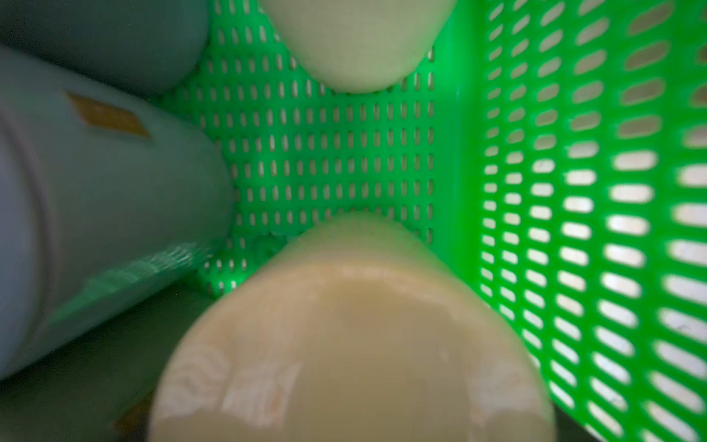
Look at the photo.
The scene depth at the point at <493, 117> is 10.4 cm.
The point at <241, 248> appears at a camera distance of 12.7 cm.
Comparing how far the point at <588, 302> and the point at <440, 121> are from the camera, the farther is the point at <440, 121>.
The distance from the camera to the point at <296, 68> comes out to 11.5 cm.
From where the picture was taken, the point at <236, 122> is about 11.8 cm away.
